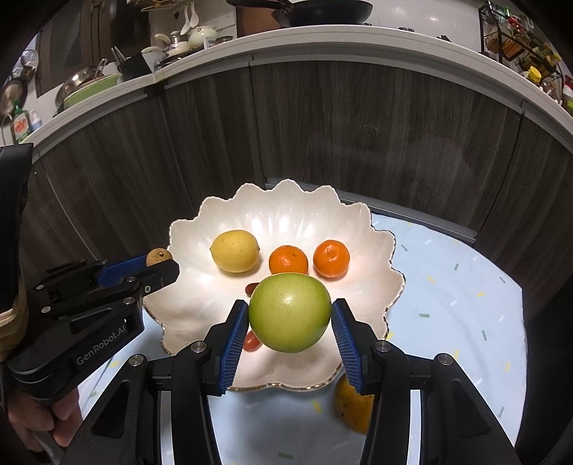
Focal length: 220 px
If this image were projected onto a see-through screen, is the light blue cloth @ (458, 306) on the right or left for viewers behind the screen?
left

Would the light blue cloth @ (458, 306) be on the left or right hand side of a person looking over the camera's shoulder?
right

